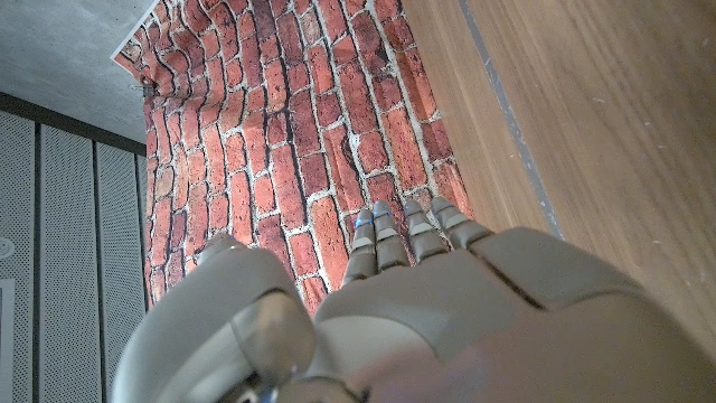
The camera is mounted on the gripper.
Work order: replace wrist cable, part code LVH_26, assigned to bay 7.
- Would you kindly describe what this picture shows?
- A grey robotic hand reaches forward near a red brick-patterned sheet, with a brown wood-grain surface on the right and grey panels on the left.
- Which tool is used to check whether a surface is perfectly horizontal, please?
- A spirit level
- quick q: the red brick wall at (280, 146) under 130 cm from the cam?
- Yes
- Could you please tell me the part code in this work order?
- LVH_26
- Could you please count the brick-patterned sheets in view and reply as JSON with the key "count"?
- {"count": 1}
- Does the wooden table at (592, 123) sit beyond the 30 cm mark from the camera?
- No
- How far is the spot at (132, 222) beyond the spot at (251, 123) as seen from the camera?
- 69.8 cm
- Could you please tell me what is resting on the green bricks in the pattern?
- The bricks are red, not green.
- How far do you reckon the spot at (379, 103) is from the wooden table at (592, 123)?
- 45.8 cm
